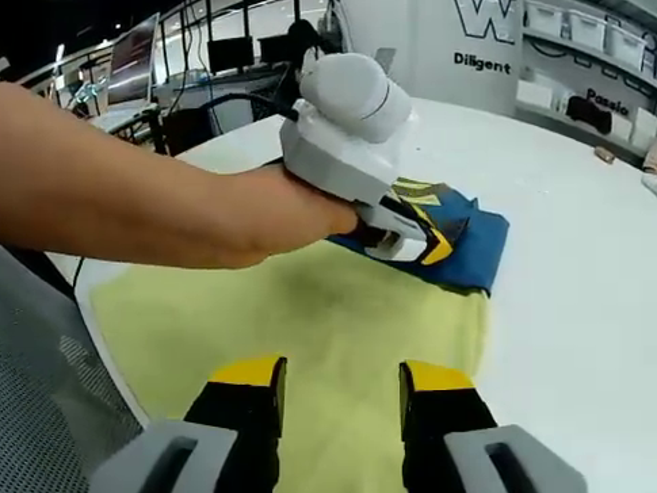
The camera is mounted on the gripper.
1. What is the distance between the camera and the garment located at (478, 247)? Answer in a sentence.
It's 273 millimeters away.
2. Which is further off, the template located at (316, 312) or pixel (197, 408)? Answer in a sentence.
I'd go with the template located at (316, 312).
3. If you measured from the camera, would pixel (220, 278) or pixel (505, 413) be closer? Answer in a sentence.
That's pixel (505, 413).
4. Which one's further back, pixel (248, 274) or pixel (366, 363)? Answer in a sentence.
My answer is pixel (248, 274).
